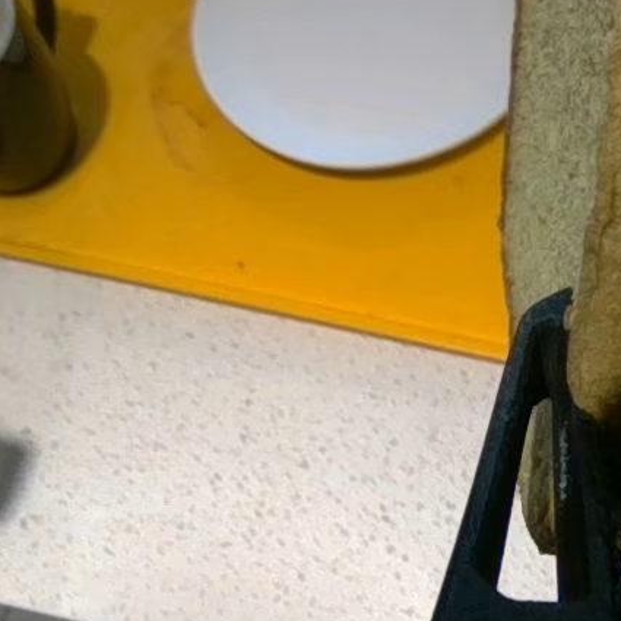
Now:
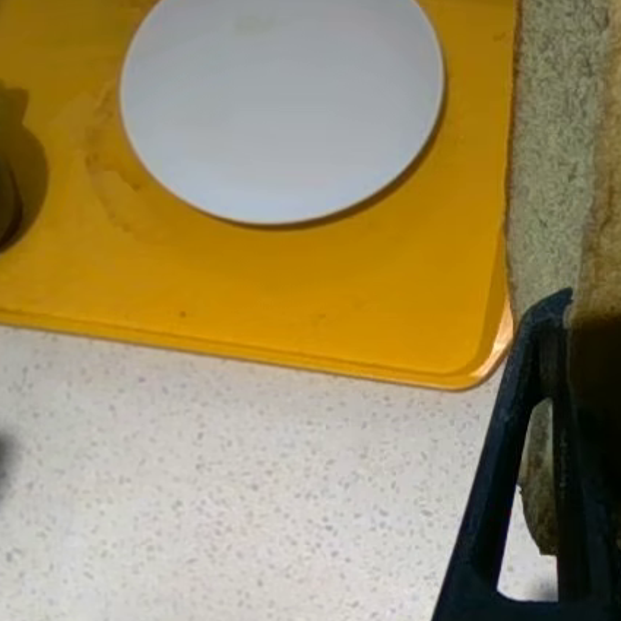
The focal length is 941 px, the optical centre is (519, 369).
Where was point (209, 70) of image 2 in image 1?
[292, 2]
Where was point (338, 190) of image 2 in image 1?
[420, 137]
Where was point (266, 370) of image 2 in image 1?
[329, 333]
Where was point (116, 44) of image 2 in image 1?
out of view
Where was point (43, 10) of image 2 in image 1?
out of view
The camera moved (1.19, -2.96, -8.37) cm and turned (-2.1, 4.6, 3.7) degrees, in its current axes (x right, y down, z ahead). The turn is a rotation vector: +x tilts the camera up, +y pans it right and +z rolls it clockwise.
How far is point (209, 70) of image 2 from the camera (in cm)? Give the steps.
Same point in image 1: (292, 2)
Lens distortion: small
Corrected for the turn = (292, 2) rotated by (2.1, -4.6, -3.7) degrees = (181, -29)
Disparity in y = -29 - 70 = -99 px
Pixels from centre = -29 - 369 = -398 px
Depth = (focal length × move down - pixels from centre × move ahead) / disparity = (941 × (-2.96) - (-398) × (-8.37)) / (-99) = (-2785.36 - 3331.26) / (-99) = -6116.62 / (-99) = 61.8 cm
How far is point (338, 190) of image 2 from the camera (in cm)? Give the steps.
Same point in image 1: (420, 137)
Lens distortion: small
Corrected for the turn = (420, 137) rotated by (2.1, -4.6, -3.7) degrees = (325, 106)
Disparity in y = 106 - 190 = -84 px
Pixels from centre = 106 - 369 = -263 px
Depth = (focal length × move down - pixels from centre × move ahead) / disparity = (941 × (-2.96) - (-263) × (-8.37)) / (-84) = (-2785.36 - 2201.31) / (-84) = -4986.67 / (-84) = 59.4 cm
